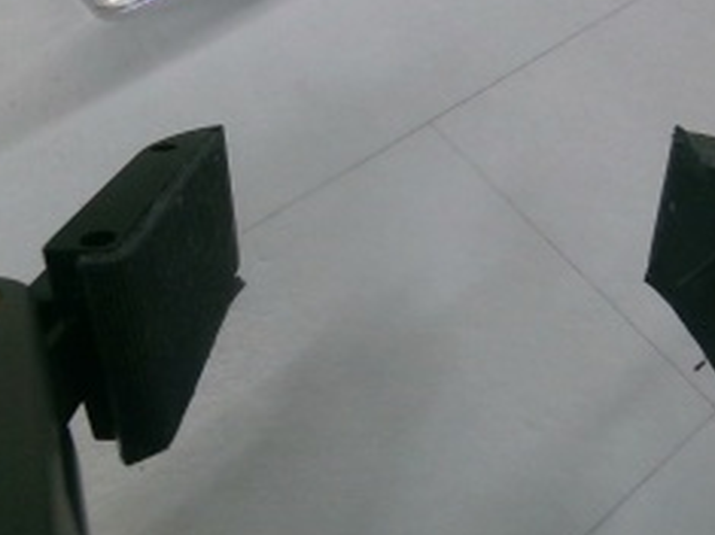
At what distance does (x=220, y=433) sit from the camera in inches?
5.15

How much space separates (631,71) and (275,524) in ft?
0.464

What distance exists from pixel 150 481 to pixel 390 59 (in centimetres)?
11.7

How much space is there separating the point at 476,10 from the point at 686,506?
136 millimetres

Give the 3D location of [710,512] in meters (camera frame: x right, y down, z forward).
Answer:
(0.066, 0.045, 0.120)

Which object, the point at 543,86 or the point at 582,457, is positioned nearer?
the point at 582,457

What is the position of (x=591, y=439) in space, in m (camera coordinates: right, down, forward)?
(0.046, 0.033, 0.127)

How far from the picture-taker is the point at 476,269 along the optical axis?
0.477ft

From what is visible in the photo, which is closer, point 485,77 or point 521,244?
point 521,244

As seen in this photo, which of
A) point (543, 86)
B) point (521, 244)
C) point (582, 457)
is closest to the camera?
point (582, 457)

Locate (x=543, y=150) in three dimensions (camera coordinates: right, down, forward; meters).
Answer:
(0.046, -0.029, 0.160)

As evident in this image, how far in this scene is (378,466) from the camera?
0.126m

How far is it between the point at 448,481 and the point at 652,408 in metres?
0.044

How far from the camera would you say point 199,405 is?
134mm

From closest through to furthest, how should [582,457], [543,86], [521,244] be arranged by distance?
[582,457] < [521,244] < [543,86]

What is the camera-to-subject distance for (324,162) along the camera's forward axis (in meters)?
0.160

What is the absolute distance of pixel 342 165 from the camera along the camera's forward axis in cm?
16.0

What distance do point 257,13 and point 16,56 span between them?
0.065m

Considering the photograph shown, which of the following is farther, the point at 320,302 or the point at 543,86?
the point at 543,86

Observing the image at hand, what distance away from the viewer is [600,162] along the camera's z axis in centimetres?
15.7

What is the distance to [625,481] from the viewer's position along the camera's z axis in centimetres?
12.3

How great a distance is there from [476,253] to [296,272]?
0.040 m

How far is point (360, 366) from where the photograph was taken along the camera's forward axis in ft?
0.446
